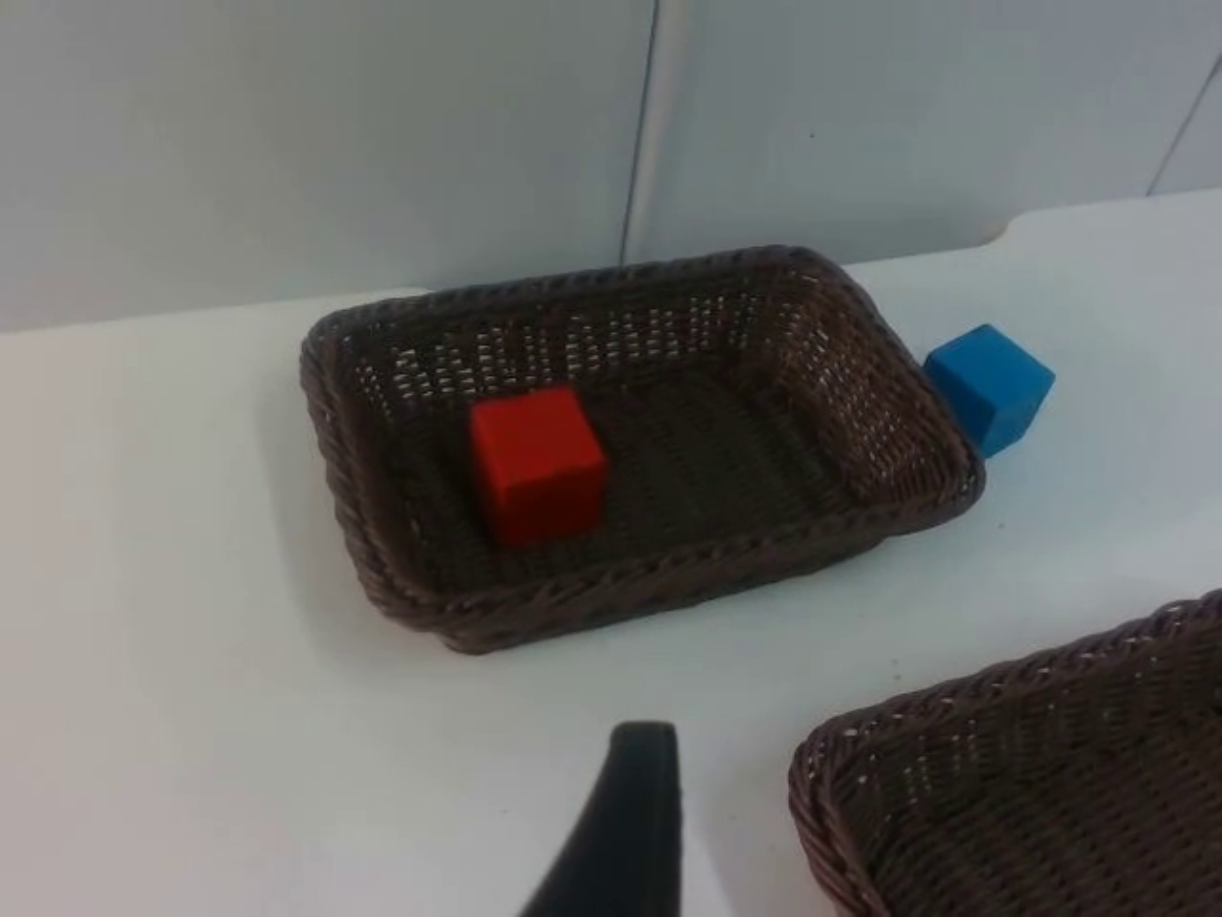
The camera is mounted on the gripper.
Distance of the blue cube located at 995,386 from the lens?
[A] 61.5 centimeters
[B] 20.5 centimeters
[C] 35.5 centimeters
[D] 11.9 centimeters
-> [A] 61.5 centimeters
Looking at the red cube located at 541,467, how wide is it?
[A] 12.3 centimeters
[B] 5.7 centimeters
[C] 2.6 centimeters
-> [B] 5.7 centimeters
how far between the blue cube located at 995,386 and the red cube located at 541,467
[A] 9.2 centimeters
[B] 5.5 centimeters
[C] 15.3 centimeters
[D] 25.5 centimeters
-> [D] 25.5 centimeters
